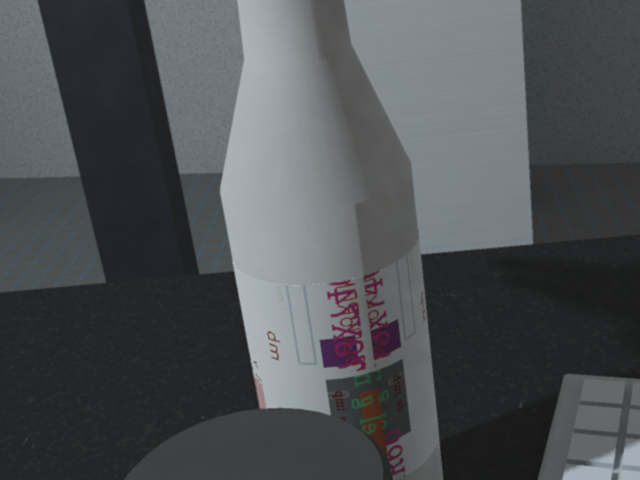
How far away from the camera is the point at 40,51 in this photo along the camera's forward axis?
297.8 centimetres

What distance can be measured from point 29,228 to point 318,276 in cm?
259.5

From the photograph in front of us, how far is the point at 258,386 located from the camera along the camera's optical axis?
0.322m

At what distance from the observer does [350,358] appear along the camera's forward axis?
0.297m

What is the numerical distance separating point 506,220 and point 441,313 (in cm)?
107.9

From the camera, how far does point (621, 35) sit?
8.109 ft

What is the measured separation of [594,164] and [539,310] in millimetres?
2235

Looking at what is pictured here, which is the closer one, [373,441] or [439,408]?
[373,441]

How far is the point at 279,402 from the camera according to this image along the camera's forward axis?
1.023 ft

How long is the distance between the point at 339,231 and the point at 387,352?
0.045m

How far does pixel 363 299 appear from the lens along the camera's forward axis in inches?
11.43

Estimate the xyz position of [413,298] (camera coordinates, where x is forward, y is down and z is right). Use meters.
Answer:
(0.304, 0.018, 0.029)

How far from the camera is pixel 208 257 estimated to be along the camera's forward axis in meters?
2.393

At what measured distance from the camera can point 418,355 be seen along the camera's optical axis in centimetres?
31.2

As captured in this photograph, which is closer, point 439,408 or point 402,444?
point 402,444

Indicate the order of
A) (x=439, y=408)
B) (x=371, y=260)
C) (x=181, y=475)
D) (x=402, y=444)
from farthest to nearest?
(x=439, y=408), (x=402, y=444), (x=371, y=260), (x=181, y=475)

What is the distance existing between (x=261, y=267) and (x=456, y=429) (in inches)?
6.10

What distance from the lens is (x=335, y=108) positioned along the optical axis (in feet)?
0.909

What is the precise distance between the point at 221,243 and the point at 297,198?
7.215 feet

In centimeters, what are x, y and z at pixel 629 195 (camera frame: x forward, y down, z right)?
(239.9, -10.9, 75.9)

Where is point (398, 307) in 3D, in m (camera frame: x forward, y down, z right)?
(0.298, 0.021, 0.024)

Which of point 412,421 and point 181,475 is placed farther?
point 412,421

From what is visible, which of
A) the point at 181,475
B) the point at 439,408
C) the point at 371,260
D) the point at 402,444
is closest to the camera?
the point at 181,475
